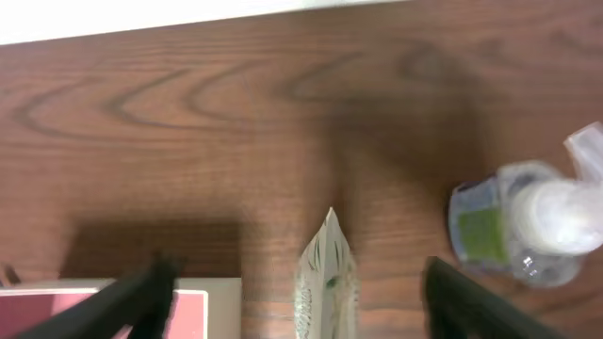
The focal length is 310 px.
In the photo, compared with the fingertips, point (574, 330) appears lower.
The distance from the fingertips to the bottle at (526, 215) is 155 mm.
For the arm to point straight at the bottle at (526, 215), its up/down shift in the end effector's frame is 27 mm down.
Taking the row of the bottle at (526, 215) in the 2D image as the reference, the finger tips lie below it.
